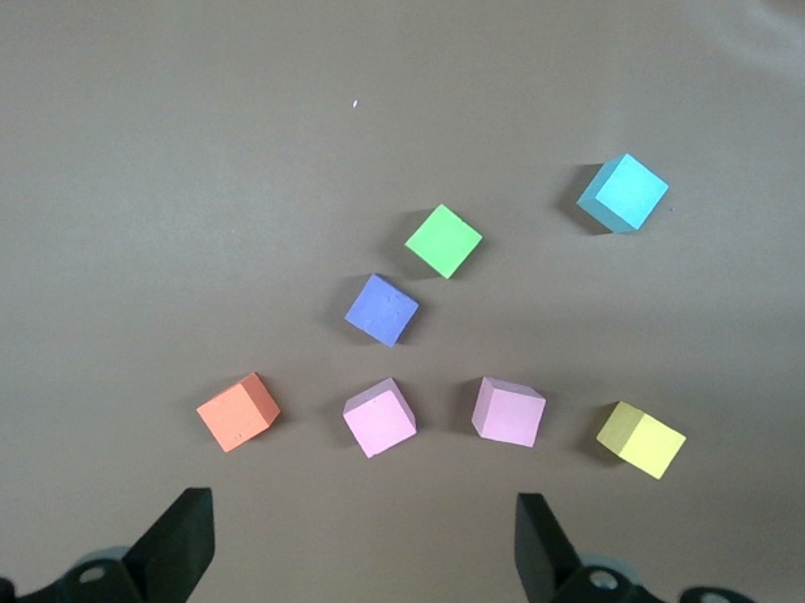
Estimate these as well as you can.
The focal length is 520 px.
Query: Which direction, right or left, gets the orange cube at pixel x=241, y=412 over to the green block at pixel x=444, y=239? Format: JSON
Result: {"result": "right"}
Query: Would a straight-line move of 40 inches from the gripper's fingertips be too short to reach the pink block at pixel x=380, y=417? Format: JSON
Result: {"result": false}
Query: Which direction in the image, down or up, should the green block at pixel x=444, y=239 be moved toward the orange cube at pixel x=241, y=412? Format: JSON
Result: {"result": "down"}
